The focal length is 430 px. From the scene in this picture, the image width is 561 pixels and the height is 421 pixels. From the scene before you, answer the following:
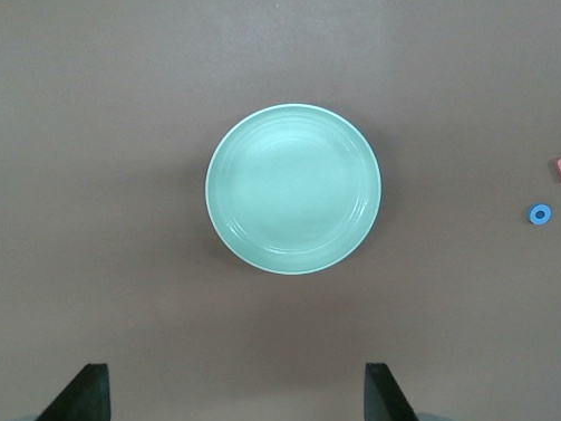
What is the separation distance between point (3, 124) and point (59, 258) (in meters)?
0.171

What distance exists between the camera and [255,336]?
22.33 inches

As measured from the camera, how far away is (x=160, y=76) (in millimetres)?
475

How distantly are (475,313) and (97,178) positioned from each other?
0.503 meters

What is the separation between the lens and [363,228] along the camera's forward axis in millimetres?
509

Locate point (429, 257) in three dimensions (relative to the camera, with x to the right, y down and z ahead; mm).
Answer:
(185, 58, 542)

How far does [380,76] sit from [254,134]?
0.154 m

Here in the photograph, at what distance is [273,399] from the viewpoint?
0.594 m

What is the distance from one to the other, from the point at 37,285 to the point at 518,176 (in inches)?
23.89

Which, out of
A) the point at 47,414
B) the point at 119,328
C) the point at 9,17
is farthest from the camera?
the point at 119,328

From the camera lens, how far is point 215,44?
467mm

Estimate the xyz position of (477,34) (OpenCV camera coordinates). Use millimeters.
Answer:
(213, -191, 471)

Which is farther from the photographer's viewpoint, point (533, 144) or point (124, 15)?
point (533, 144)

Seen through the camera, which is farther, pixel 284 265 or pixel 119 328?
pixel 119 328

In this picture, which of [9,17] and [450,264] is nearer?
[9,17]

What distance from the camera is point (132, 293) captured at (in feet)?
1.790

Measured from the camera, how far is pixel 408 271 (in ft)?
1.793

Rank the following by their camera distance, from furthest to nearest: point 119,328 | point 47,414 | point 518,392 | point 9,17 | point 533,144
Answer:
point 518,392, point 119,328, point 533,144, point 9,17, point 47,414

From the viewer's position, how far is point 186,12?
0.457 meters

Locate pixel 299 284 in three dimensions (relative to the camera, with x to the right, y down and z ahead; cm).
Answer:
(2.3, 9.3, 54.8)

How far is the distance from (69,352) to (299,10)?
515 millimetres

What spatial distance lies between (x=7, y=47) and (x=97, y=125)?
126 mm

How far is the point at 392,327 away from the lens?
22.34 inches
